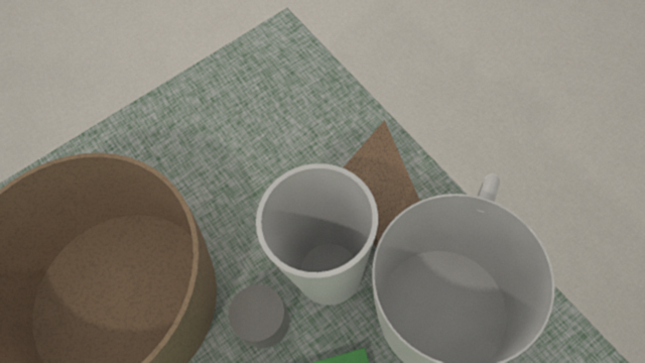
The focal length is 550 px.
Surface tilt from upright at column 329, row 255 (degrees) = 90
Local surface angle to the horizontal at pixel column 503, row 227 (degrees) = 88
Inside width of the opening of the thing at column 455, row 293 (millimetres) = 96
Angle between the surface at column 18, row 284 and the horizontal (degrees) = 82
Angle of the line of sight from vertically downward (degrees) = 26
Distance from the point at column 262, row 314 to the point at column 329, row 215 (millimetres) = 80
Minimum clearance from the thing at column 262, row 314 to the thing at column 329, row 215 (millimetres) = 13
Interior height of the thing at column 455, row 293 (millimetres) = 90
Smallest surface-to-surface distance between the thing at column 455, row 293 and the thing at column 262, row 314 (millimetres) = 62
